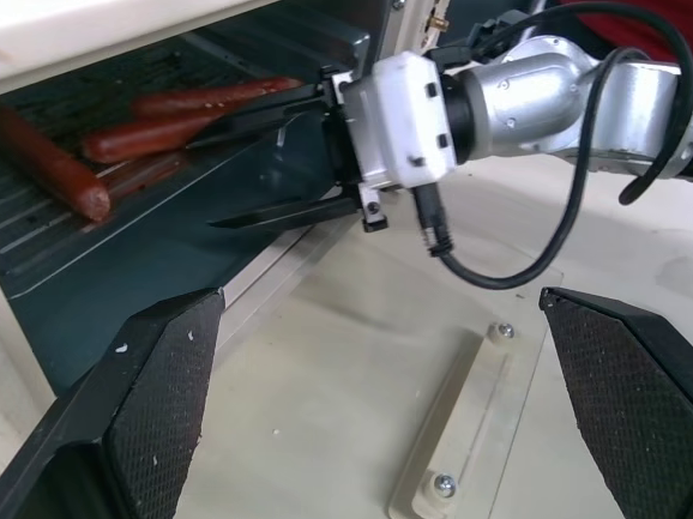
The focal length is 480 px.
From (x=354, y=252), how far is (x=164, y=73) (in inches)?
6.65

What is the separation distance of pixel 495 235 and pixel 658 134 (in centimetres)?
14.5

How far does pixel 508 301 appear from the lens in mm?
322

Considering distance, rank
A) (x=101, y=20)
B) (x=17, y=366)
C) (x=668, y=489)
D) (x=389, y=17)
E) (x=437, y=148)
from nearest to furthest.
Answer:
(x=668, y=489), (x=101, y=20), (x=17, y=366), (x=437, y=148), (x=389, y=17)

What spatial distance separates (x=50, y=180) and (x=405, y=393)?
206mm

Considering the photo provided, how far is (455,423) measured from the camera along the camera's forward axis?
22.9cm

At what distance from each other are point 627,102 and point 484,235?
147 millimetres

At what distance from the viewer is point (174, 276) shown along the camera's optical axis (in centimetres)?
26.3

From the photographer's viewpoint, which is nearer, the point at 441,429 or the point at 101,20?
the point at 101,20

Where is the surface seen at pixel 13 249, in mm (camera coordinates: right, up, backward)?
(-144, 4, -199)

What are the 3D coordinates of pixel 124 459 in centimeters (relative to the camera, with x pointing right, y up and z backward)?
(-2.9, -2.6, -6.1)

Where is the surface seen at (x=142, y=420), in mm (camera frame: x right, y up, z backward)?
(-29, -23, -65)

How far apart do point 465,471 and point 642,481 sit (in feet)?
0.526

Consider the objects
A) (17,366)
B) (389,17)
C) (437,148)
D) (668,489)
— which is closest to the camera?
(668,489)

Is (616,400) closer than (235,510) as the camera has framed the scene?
Yes

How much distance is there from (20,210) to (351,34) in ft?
0.655

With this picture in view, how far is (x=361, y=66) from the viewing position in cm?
28.8

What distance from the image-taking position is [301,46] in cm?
29.9

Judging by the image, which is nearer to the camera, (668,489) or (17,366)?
(668,489)

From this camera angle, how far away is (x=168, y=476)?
72mm

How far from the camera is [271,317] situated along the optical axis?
0.273 m

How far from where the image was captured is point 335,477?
219 millimetres

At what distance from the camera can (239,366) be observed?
24.8 cm
